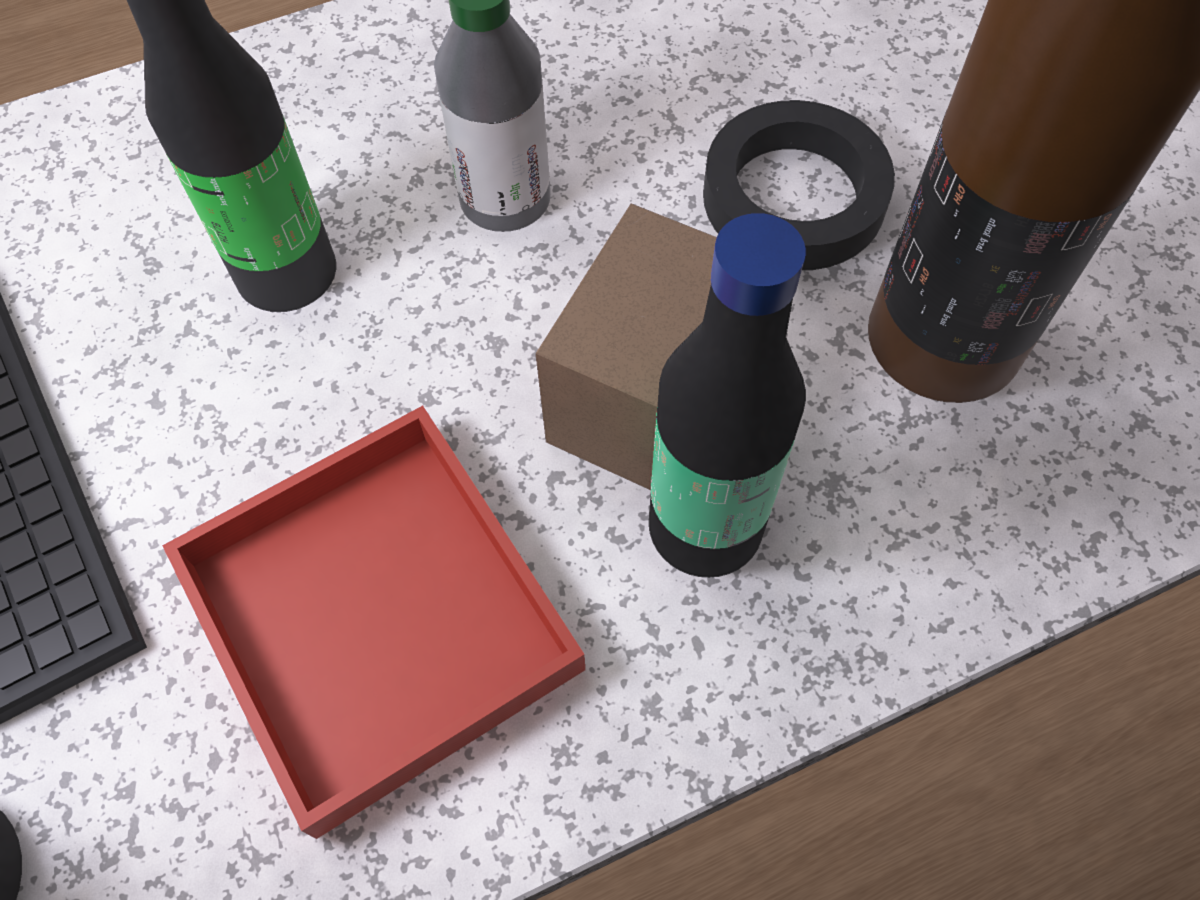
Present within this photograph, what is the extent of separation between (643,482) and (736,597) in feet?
0.252

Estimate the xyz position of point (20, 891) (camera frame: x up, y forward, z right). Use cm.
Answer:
(-19.8, 48.6, -26.0)

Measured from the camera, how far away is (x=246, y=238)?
0.567m

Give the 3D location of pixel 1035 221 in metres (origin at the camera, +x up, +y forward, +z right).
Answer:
(0.097, 0.459, 0.185)

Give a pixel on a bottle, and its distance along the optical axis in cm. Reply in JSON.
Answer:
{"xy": [729, 405], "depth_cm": 41.1}

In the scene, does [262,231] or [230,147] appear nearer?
[230,147]

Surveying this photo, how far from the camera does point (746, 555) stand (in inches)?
21.26

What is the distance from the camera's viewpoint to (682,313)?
20.24 inches

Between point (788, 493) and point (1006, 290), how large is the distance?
0.149m

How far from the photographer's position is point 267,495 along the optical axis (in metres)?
0.544

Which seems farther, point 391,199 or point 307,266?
point 391,199

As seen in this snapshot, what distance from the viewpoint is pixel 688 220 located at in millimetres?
655

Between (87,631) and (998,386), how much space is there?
1.594 feet

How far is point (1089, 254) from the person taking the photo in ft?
1.618

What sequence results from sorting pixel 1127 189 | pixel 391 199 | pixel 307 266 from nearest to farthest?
pixel 1127 189
pixel 307 266
pixel 391 199

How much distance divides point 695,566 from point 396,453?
0.171m

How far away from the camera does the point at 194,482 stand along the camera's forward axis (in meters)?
0.578

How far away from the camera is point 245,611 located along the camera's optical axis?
54.2cm
